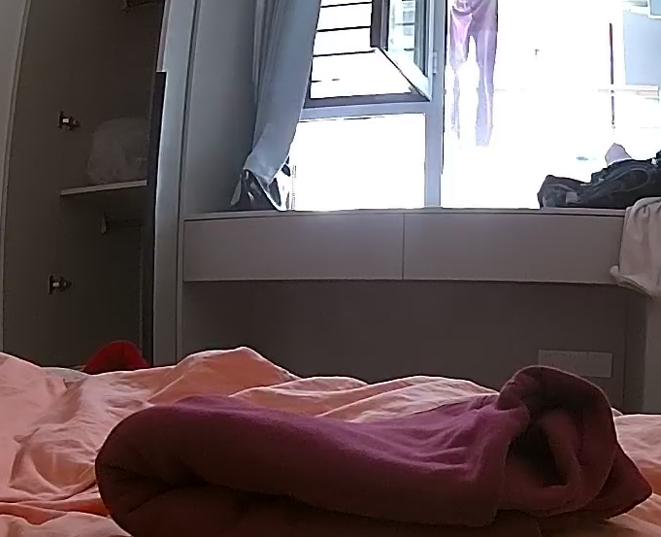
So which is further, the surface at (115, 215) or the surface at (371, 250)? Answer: The surface at (115, 215)
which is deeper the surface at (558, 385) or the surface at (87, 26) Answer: The surface at (87, 26)
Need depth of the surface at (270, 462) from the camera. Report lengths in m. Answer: Roughly 0.29 meters
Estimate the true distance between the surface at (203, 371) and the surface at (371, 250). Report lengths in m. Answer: Roughly 1.19 meters
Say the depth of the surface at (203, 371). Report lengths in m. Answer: Roughly 0.90 meters
